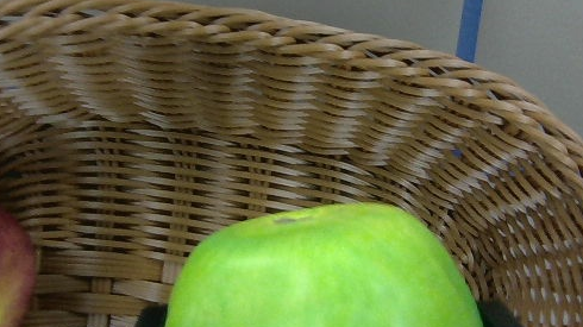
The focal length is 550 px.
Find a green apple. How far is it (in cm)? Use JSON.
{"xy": [326, 307], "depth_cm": 12.2}
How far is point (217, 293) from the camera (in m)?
0.13
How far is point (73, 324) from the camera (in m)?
0.24
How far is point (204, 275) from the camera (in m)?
0.14
